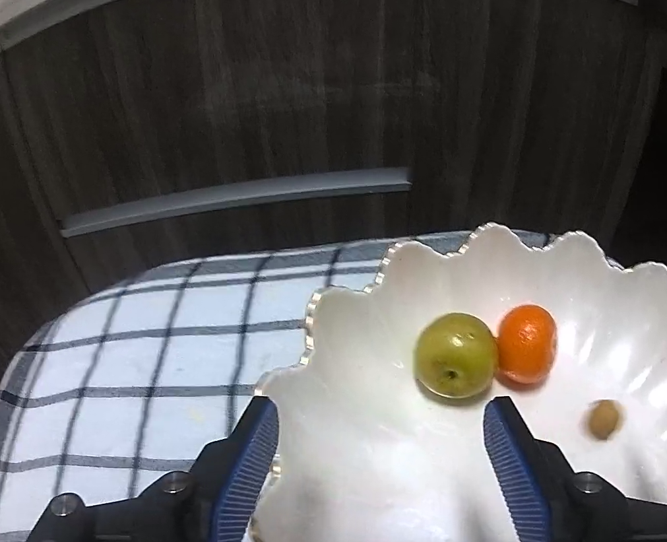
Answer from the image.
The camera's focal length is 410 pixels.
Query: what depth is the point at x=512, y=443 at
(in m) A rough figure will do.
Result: Around 0.08 m.
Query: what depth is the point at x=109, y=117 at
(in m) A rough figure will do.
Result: Around 0.48 m.
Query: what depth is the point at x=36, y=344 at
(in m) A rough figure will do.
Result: Around 0.28 m.
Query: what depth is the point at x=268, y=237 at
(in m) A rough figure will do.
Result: Around 0.63 m.
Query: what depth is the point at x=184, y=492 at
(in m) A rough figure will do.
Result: Around 0.07 m.
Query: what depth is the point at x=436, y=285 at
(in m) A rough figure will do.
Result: Around 0.24 m.
